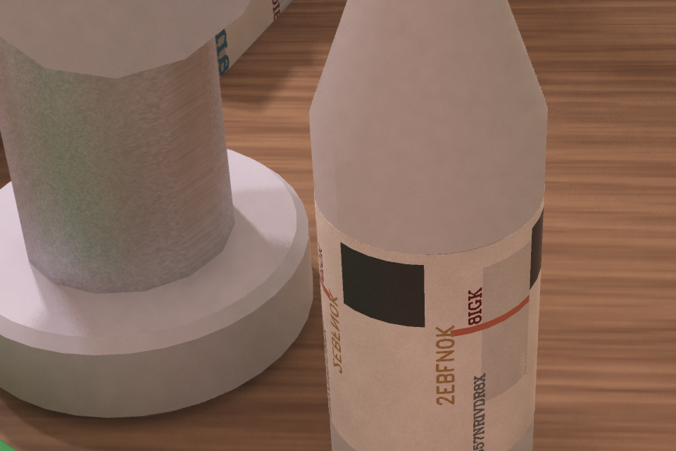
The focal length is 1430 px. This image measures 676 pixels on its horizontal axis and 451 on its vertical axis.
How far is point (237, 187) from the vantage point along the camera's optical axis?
0.522 meters

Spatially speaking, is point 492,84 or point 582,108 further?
point 582,108

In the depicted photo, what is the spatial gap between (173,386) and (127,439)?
0.91 inches

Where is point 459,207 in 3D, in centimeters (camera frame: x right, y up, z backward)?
(2.9, 0.4, -34.3)

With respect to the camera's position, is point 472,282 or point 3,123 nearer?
point 472,282

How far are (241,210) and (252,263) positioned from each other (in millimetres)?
32

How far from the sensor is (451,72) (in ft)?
1.085

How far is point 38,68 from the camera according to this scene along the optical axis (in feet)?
1.402

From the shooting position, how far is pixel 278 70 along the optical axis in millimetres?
661

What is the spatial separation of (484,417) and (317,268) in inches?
6.42

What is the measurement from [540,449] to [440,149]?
0.508 ft

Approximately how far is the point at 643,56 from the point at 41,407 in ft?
1.071

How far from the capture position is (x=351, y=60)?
33.9 centimetres

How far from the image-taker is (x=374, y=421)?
390mm

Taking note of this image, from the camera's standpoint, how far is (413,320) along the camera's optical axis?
1.192 ft

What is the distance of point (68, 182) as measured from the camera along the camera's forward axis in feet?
1.475

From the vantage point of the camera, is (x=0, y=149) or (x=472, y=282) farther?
(x=0, y=149)

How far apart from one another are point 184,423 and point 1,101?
120mm

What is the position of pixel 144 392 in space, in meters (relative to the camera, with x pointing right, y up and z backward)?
(-0.063, -0.054, -0.466)

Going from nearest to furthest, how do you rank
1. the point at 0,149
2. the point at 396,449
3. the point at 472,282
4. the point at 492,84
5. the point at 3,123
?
1. the point at 492,84
2. the point at 472,282
3. the point at 396,449
4. the point at 3,123
5. the point at 0,149

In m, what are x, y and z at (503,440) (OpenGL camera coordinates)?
(0.046, -0.059, -0.396)

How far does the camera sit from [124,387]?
1.521 feet

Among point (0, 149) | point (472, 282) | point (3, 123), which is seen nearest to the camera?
point (472, 282)
